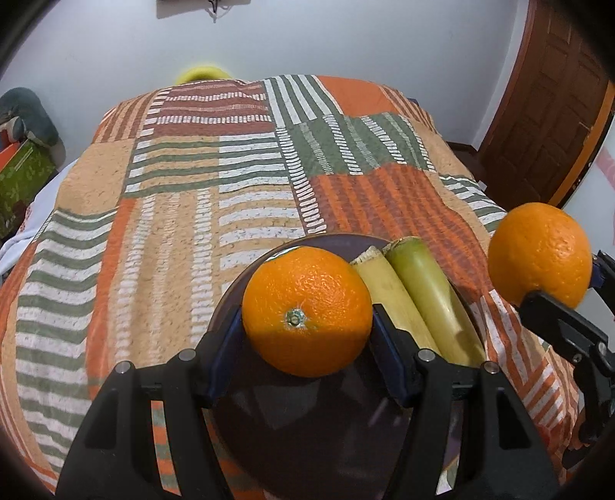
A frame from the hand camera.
1. Width of the orange at (306, 306) please. Answer in cm. Roughly is fine.
about 6 cm
2. Could you estimate how far the dark round plate is from the camera (cm)? Roughly is fine.
about 10 cm
3. Which is at a greater distance from the camera, the orange at (306, 306) or the patchwork striped bedspread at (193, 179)?
the patchwork striped bedspread
